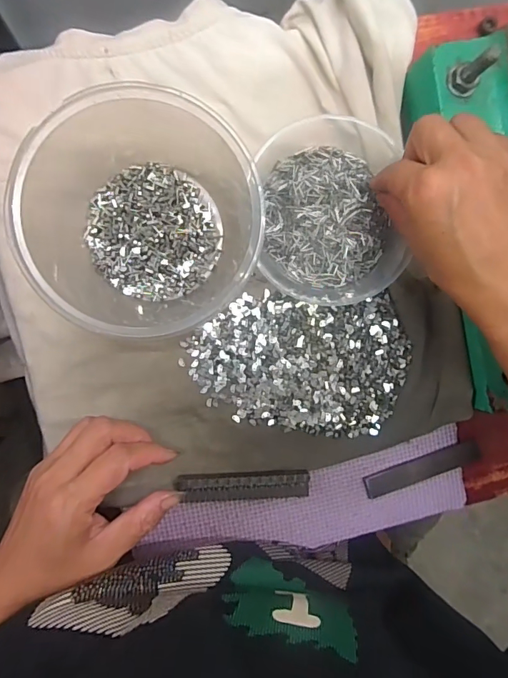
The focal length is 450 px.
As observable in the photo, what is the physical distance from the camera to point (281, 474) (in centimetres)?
34.4

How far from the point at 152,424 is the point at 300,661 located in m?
0.176

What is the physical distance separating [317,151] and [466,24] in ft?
0.598

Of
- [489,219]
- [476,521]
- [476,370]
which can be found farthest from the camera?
[476,521]

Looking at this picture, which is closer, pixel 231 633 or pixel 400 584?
pixel 231 633

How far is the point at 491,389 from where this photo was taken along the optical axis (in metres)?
0.320

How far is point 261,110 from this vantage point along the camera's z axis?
0.346 meters

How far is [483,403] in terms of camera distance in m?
0.331

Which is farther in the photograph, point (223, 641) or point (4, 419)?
point (4, 419)

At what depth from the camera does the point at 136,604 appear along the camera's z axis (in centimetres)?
25.9

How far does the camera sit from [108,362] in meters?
0.330

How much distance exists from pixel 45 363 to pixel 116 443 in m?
0.094

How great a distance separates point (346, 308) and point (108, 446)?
0.194 m

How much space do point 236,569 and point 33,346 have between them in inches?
8.44

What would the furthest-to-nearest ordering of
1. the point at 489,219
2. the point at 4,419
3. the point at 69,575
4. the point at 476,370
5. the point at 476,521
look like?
the point at 476,521 > the point at 4,419 > the point at 476,370 > the point at 69,575 > the point at 489,219

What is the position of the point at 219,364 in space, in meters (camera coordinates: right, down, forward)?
(-0.026, 0.019, 0.339)

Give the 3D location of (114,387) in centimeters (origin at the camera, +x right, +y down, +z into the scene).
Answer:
(-10.2, 3.6, 33.3)

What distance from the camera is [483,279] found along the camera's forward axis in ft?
0.788

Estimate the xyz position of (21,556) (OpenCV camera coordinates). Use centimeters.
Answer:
(-13.5, 12.7, 26.4)

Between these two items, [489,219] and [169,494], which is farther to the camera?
[169,494]

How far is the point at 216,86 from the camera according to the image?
0.340m

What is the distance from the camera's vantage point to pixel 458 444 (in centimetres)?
37.2

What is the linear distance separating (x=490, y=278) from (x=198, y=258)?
197 mm
